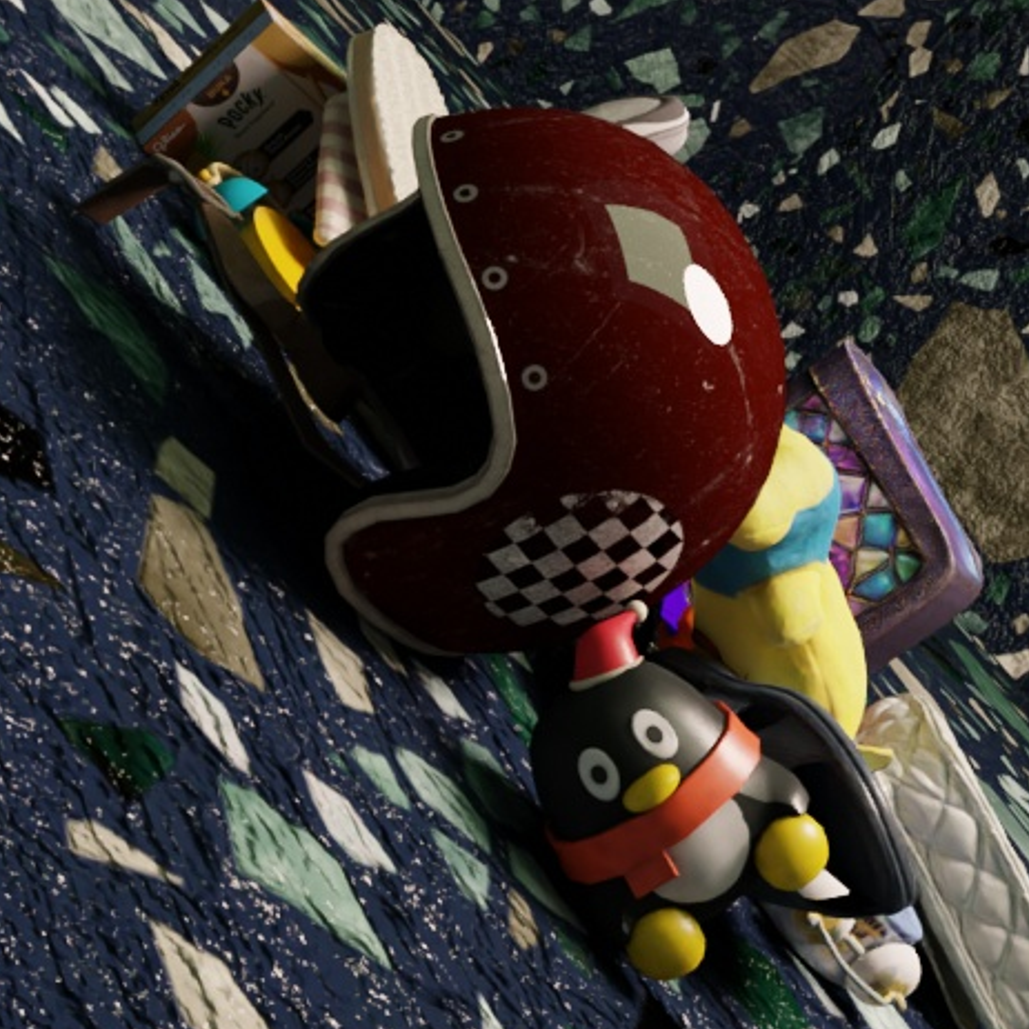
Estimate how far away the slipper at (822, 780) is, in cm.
95.4
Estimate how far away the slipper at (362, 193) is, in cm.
109.5
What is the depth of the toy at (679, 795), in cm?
80.3
